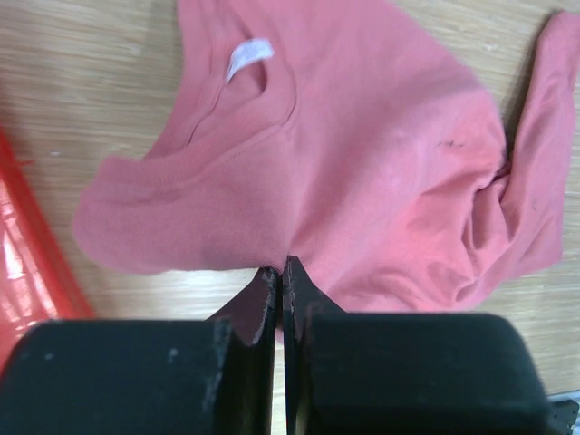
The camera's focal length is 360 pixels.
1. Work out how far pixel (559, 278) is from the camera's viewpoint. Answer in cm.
46.6 cm.
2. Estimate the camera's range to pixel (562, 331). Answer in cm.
49.1 cm.
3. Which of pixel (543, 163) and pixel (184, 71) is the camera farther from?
Pixel (543, 163).
